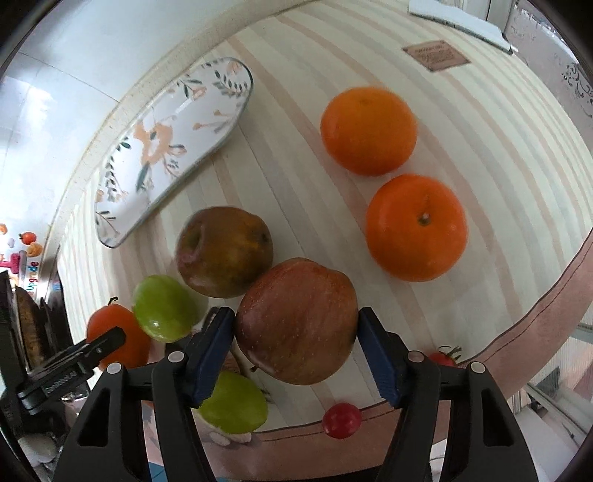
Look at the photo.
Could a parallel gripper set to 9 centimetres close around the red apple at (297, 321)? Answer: Yes.
